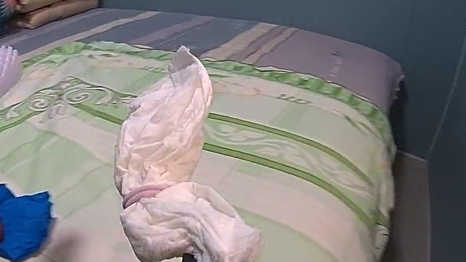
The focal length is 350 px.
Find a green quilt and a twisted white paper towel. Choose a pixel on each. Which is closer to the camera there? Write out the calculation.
Green quilt: at (297, 151), depth ≈ 47.8 cm
Twisted white paper towel: at (173, 216), depth ≈ 12.3 cm
Depths: 12.3 < 47.8
Closer: twisted white paper towel
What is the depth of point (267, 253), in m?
0.328
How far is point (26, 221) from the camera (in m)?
0.338
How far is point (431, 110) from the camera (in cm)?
135.3
